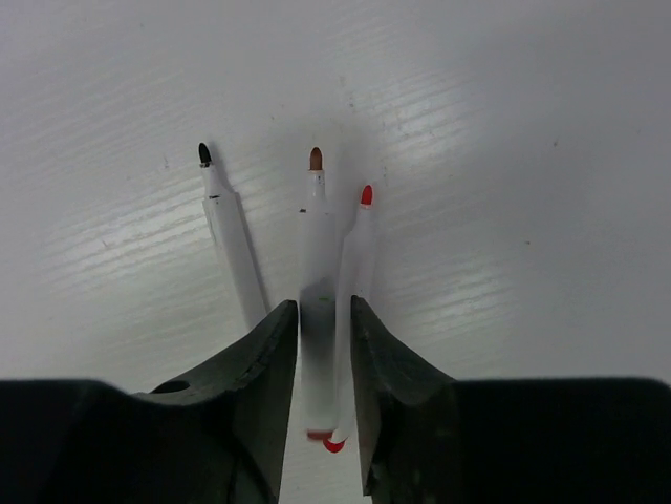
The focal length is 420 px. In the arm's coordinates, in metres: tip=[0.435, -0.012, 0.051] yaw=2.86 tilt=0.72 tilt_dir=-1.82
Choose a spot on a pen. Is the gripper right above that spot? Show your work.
Pen: pixel (222, 207)
Spot straight below the gripper: (324, 301)
Error right in the picture ≈ -0.038 m
Error up in the picture ≈ 0.036 m
Picture right, in the arm's axes = (cos(yaw), sin(yaw)) = (cos(2.86), sin(2.86)) = (-0.961, 0.278)
Picture up, in the arm's axes = (-sin(yaw), cos(yaw)) = (-0.278, -0.961)
Move = error right × picture right + error up × picture up = -0.038 × (-0.961, 0.278) + 0.036 × (-0.278, -0.961) = (0.027, -0.045) m
Target = tip + move = (0.435, -0.012) + (0.027, -0.045) = (0.462, -0.057) m
Length of the move = √(0.027² + (-0.045)²) = 0.052 m
Lined up (within 0.02 m)? 0.052 ≥ 0.02, so no
